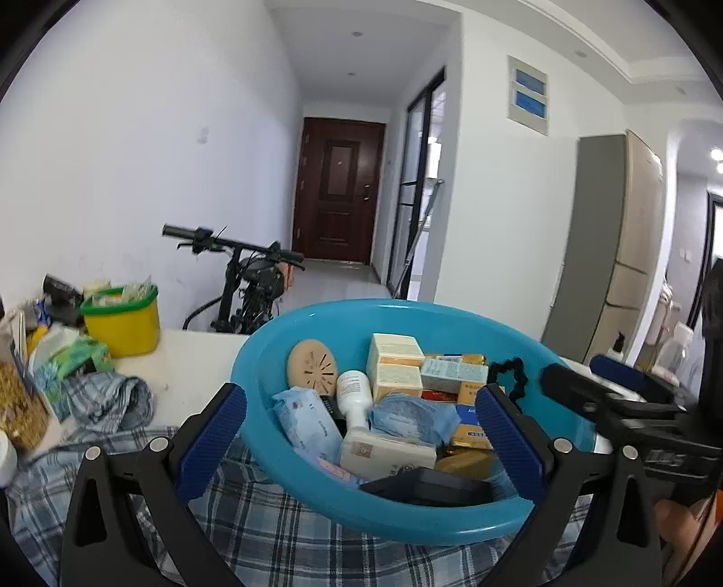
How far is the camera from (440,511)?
0.340 feet

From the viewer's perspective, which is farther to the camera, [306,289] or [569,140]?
[306,289]

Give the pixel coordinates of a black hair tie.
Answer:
(510, 377)

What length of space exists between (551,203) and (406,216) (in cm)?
150.5

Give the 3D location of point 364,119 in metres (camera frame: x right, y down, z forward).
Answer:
(0.053, -2.698, 3.383)

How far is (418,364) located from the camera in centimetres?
32.9

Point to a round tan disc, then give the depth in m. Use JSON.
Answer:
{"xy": [312, 365], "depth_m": 0.305}

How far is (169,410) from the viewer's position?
253mm

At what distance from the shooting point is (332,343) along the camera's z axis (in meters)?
0.350

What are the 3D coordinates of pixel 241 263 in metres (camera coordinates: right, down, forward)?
(-0.377, -0.131, 0.807)

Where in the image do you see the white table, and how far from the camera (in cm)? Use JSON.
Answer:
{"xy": [198, 361], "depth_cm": 35.5}

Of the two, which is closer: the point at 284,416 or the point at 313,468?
the point at 313,468

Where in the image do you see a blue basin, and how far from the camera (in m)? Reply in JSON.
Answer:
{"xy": [406, 510], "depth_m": 0.105}

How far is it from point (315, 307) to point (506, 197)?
4.863ft

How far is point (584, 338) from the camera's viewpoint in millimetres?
1290

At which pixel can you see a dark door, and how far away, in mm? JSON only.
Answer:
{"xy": [338, 190], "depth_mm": 3767}

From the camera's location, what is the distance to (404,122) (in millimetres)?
2651

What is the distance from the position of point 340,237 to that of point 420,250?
192.5 centimetres

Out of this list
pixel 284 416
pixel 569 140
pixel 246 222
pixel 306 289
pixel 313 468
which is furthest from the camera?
pixel 306 289

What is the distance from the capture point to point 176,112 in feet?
2.233

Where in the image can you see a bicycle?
(244, 280)

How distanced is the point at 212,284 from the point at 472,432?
4.970ft

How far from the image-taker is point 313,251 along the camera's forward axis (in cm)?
407.9
